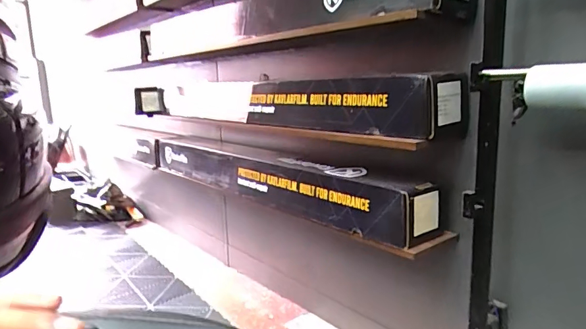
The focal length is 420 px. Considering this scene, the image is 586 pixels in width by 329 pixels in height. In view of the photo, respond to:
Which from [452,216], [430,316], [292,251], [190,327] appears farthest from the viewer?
[292,251]

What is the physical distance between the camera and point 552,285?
1032mm

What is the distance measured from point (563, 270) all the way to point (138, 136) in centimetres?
239.9

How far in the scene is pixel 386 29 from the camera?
1.12 meters

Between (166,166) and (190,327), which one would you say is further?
(166,166)

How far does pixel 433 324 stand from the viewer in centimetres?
124.3

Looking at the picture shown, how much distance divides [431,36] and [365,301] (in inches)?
35.05

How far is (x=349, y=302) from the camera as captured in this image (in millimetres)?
1519

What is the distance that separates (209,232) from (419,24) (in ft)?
4.90

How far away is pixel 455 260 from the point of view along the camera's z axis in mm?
1133

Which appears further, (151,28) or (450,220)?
(151,28)

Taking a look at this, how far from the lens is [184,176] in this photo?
6.571 feet

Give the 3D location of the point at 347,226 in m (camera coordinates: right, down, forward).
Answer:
(0.151, 0.171, 1.178)

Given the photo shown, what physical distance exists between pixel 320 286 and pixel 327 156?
54.4 cm

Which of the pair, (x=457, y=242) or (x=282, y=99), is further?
(x=282, y=99)

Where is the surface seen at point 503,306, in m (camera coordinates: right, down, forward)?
(0.528, 0.356, 1.063)

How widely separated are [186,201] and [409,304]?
1465 millimetres

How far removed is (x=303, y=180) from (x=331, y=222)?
0.18 meters

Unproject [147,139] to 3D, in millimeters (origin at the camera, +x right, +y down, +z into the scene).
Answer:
(-879, -150, 2565)

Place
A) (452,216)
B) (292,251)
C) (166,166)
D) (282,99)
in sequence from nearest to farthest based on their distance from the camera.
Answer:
(452,216) → (282,99) → (292,251) → (166,166)

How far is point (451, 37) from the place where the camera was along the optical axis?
47.95 inches

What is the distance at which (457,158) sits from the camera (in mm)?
1099

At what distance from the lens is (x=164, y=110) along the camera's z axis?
212.6 cm
